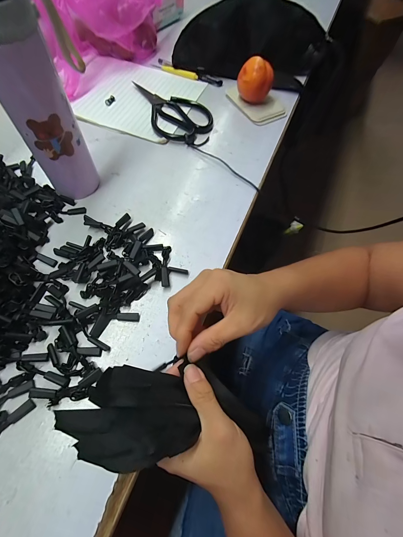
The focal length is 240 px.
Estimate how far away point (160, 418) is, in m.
0.175
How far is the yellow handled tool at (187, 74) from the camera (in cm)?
46.9
